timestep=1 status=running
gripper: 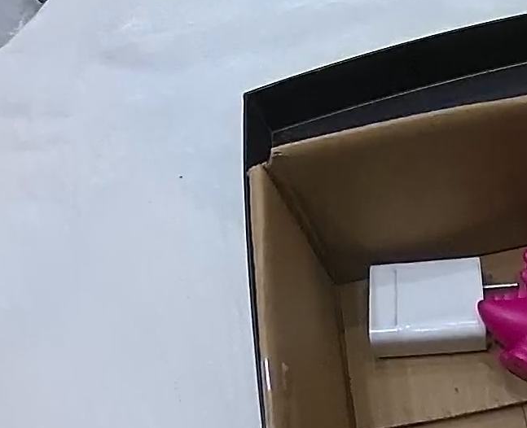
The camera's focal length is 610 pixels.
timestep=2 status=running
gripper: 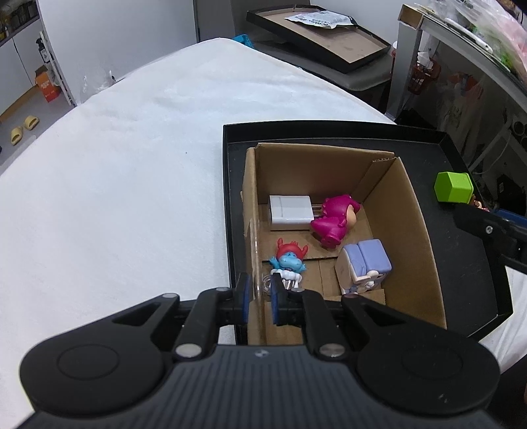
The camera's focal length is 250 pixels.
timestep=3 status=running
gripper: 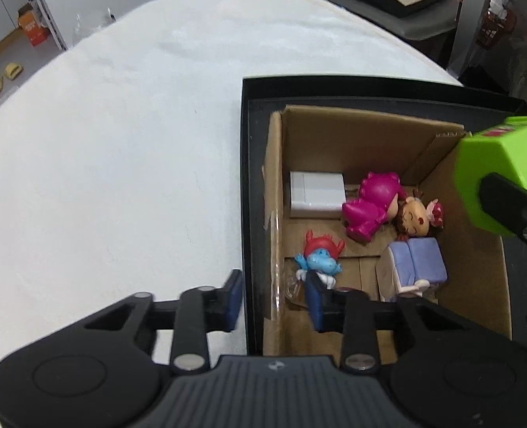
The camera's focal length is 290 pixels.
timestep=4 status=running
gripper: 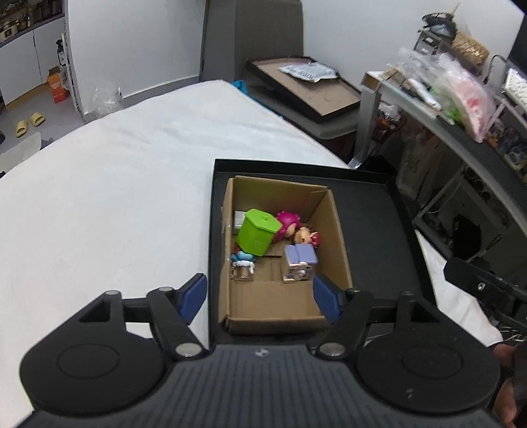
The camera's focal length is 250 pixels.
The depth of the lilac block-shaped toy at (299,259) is 34.2 centimetres.
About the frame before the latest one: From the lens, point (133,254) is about 25.4 centimetres away.
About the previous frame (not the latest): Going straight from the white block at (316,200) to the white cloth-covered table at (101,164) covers 24.0 centimetres.
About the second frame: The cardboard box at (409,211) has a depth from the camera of 20.7 centimetres.
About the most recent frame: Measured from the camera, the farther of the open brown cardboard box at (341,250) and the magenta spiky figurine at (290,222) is the magenta spiky figurine.
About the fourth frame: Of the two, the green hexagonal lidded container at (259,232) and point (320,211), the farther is point (320,211).
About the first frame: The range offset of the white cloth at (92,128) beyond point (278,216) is 22.6 centimetres.
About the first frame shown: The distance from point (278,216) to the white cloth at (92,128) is 27.1 centimetres.
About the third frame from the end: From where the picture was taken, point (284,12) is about 60.7 centimetres away.
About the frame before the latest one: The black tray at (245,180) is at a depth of 26.5 centimetres.
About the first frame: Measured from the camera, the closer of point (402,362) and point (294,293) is point (294,293).
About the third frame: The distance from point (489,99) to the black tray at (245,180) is 35.3 centimetres.
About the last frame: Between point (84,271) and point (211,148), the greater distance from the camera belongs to point (211,148).
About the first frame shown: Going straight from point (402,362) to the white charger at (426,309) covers 2.9 centimetres.
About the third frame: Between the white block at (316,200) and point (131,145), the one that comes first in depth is the white block at (316,200).
